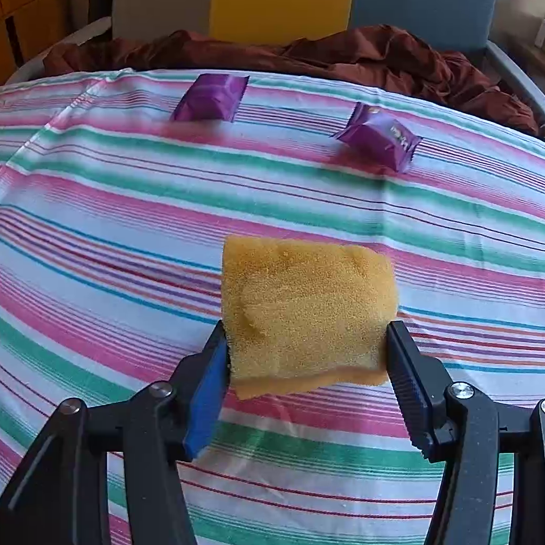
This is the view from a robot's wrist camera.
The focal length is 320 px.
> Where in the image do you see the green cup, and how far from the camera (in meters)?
This image doesn't seem to have a green cup in it.
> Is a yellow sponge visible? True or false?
True.
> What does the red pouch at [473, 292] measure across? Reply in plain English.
The camera can't see the red pouch from here.
